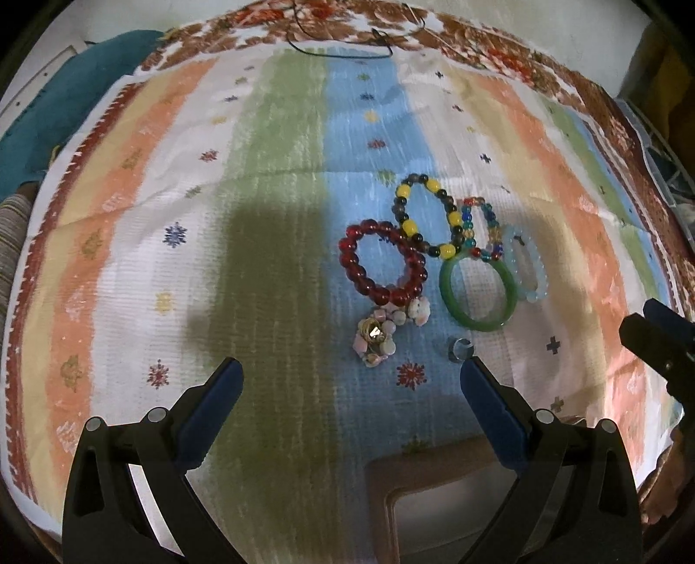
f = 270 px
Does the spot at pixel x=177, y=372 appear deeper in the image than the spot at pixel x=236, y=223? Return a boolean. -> False
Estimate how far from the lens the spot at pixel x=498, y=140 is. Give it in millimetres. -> 292 millimetres.
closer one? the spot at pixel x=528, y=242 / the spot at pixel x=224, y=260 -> The spot at pixel x=224, y=260.
